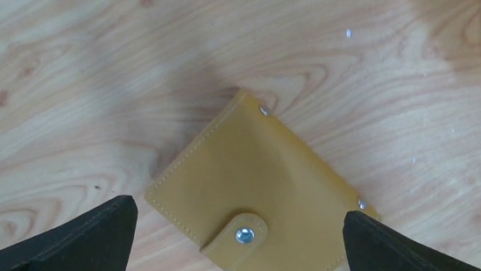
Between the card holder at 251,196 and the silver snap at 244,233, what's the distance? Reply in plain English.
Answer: That's roughly 2.0 centimeters.
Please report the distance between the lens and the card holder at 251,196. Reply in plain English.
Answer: Roughly 19.5 centimeters.
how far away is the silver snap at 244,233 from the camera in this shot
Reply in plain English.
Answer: Somewhere near 19.6 centimeters.
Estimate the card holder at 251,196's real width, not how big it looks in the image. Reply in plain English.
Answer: Close to 10.3 centimeters.
